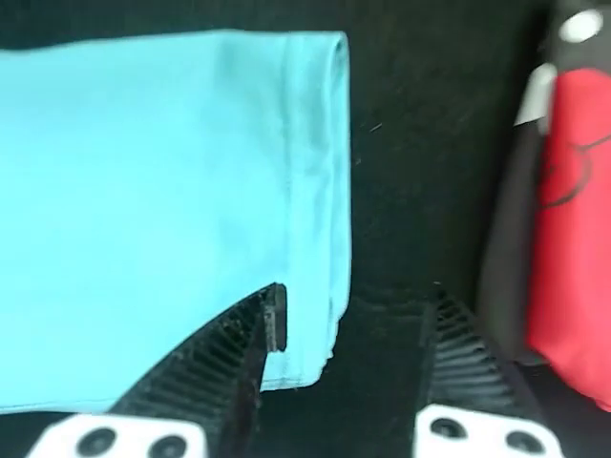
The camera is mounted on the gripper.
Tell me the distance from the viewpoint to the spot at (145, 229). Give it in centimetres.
18.6
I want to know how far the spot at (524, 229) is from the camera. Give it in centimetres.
18.2
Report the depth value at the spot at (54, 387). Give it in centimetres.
18.9
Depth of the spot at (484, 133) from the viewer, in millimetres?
199
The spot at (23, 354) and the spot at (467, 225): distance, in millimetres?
208
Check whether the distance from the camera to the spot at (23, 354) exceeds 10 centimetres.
Yes.
